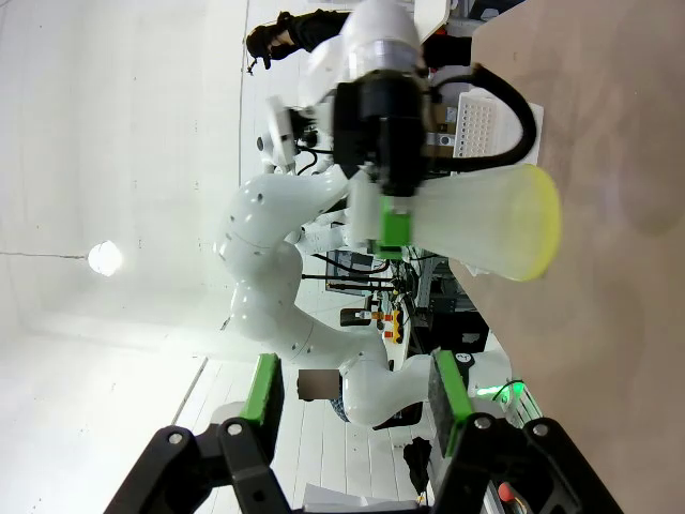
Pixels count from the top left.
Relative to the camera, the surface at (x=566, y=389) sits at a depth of 416 millimeters.
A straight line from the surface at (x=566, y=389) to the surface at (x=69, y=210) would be 5142 millimeters long.
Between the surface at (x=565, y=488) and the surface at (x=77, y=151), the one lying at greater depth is the surface at (x=77, y=151).
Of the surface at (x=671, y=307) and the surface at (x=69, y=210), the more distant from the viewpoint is the surface at (x=69, y=210).
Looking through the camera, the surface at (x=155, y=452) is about 81 millimeters away.
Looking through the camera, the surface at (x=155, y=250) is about 4381 millimeters away.
